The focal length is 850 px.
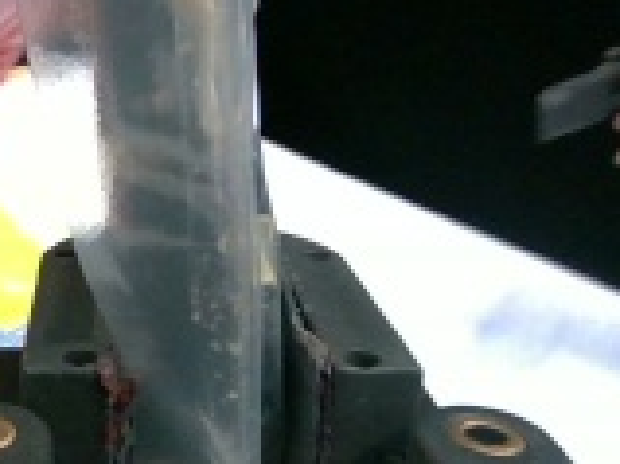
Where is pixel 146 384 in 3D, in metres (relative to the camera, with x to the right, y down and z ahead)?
(-0.015, 0.014, 0.077)

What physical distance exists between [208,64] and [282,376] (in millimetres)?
33

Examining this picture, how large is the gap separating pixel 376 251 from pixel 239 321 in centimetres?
49.9

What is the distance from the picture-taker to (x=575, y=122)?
473 mm

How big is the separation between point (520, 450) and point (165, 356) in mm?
31

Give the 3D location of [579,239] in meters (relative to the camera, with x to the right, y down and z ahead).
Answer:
(0.228, 0.009, 0.818)

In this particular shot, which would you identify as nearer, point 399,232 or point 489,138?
point 399,232

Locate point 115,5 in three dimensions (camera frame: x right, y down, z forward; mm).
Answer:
(-15, -18, 67)

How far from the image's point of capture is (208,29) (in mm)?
68

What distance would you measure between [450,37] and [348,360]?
768mm

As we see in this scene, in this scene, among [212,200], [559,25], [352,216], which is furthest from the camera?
[559,25]

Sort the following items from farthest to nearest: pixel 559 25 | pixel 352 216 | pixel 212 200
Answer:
pixel 559 25 → pixel 352 216 → pixel 212 200

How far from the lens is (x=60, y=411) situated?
0.072m

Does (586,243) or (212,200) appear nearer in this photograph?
(212,200)

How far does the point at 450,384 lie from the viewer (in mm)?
468

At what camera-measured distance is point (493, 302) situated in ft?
1.838

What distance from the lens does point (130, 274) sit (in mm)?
74

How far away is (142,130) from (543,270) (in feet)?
1.907

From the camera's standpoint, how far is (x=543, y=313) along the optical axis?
568mm

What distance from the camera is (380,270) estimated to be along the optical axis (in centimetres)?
55.1

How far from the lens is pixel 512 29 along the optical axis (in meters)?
0.787
